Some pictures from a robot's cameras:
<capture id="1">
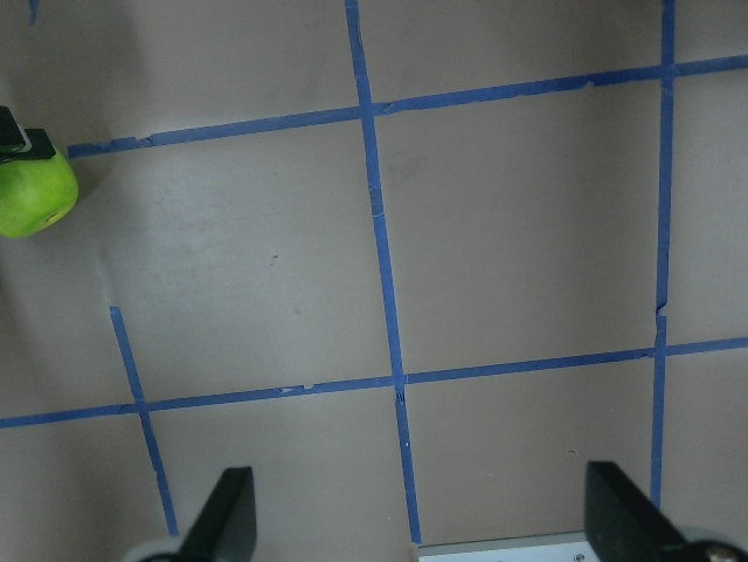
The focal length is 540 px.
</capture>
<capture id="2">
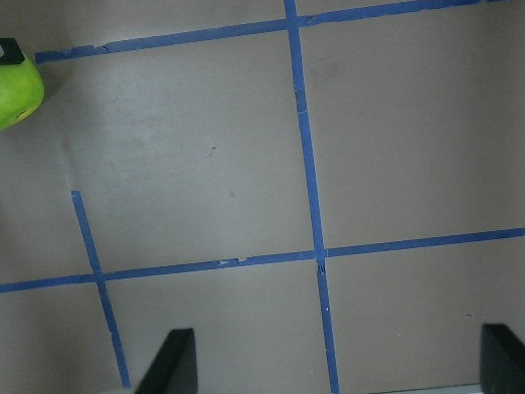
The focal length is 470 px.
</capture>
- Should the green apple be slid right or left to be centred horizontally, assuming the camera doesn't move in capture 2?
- Right
